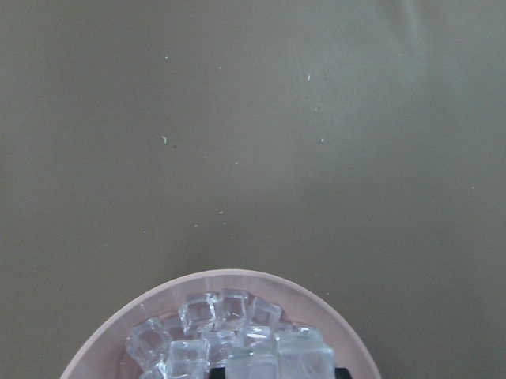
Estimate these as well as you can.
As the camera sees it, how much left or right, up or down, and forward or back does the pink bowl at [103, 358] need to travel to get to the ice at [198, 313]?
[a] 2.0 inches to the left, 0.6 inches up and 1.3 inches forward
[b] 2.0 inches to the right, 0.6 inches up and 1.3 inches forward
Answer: [b] 2.0 inches to the right, 0.6 inches up and 1.3 inches forward
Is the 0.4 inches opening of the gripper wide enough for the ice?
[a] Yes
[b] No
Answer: [b] No
